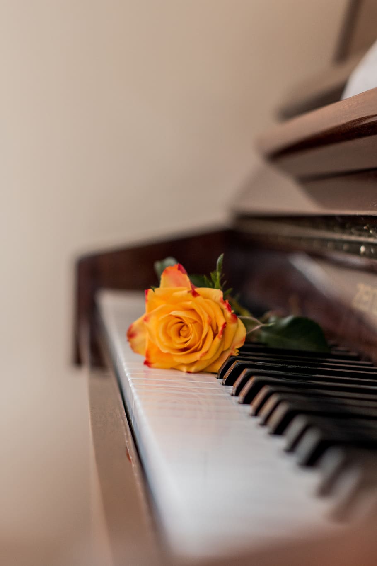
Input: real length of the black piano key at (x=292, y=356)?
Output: Best guess, 3.4in.
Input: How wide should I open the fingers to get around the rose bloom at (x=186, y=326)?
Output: Just about 2.3in.
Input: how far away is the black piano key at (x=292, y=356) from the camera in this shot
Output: That's 20.4in.
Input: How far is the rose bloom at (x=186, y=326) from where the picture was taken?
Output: Around 19.4in.
